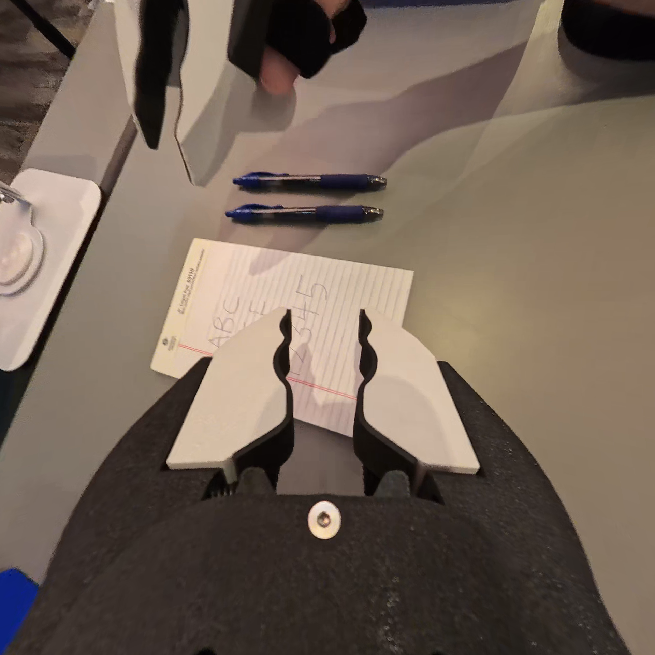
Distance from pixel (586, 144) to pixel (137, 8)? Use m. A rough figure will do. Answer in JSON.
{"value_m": 0.27}
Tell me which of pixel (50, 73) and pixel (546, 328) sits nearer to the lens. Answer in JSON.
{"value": "pixel (546, 328)"}
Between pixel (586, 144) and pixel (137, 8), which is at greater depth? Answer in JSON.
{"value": "pixel (586, 144)"}
